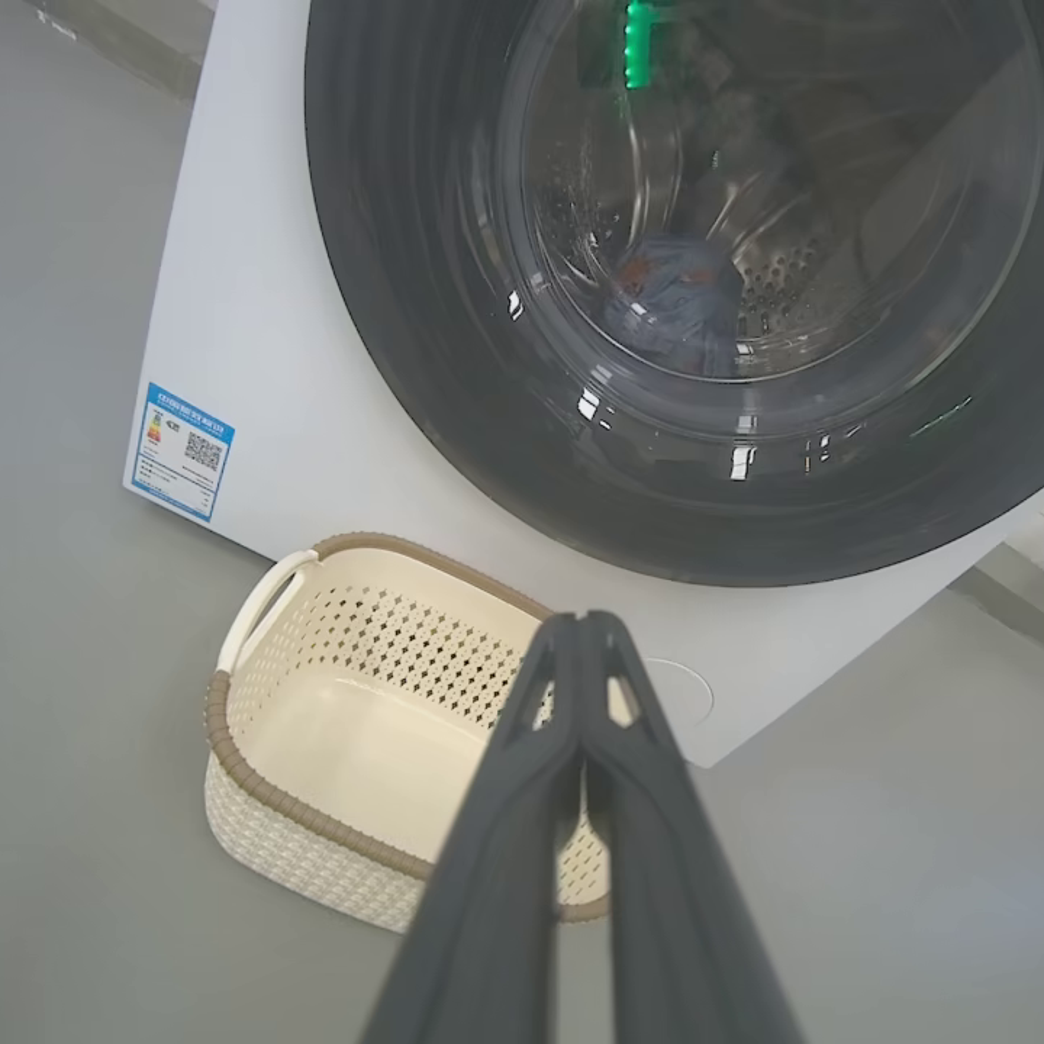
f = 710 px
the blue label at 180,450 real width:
7.1 centimeters
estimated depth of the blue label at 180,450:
53.7 centimeters
